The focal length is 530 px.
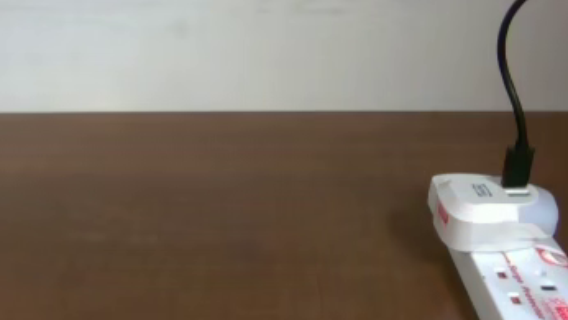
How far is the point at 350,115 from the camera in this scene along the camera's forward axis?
625mm

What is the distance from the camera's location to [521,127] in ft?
1.195

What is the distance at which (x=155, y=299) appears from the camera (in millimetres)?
345

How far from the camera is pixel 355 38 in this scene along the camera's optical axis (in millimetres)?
595

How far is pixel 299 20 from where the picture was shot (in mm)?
582

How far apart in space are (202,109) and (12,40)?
231 mm

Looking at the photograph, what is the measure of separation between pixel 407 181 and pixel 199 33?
0.885 feet

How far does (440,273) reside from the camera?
384 millimetres

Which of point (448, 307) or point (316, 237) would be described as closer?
point (448, 307)

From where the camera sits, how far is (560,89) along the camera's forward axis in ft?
2.099

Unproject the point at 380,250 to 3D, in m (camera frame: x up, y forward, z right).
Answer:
(-0.067, 0.403, 0.069)

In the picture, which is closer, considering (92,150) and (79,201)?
(79,201)

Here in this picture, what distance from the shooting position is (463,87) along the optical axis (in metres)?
0.631

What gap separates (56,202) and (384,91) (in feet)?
1.241

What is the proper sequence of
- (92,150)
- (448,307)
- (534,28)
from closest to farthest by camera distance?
(448,307) < (92,150) < (534,28)

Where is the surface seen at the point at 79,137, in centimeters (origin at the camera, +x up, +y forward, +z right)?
(2.5, 56.1, -22.4)

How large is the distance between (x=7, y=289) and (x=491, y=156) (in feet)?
1.466

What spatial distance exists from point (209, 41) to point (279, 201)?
22.3 cm

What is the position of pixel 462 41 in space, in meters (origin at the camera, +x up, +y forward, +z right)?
(0.126, 0.605, 0.187)

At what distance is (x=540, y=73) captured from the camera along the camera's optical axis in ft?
2.061

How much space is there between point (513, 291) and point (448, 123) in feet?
1.003

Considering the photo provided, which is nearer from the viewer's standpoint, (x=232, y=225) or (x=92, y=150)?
(x=232, y=225)

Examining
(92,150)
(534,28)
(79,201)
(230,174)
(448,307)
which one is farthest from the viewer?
(534,28)
